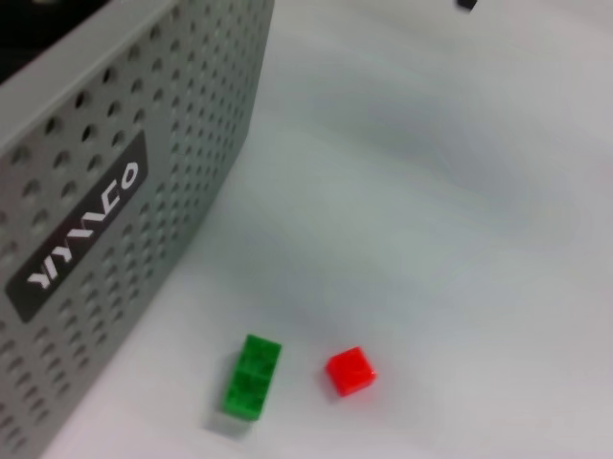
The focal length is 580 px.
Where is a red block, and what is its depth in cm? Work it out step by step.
Pixel: (350, 370)
Edges: (342, 353), (360, 389)
Size in the image = √((360 - 342)² + (389 - 353)²) = 40 px
True size ≈ 1.6 cm
Distance from the camera = focal length × true size / size in the image = 580 × 1.6 / 40 = 23.2 cm
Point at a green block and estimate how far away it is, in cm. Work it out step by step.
Pixel: (252, 378)
Edges: (239, 416), (264, 340)
Size in the image = √((264 - 239)² + (416 - 340)²) = 80 px
True size ≈ 3.2 cm
Distance from the camera = focal length × true size / size in the image = 580 × 3.2 / 80 = 23.2 cm
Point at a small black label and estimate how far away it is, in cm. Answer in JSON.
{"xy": [52, 263], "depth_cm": 14.5}
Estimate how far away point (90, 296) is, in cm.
17.8
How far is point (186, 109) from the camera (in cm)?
19.0
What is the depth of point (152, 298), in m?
0.246
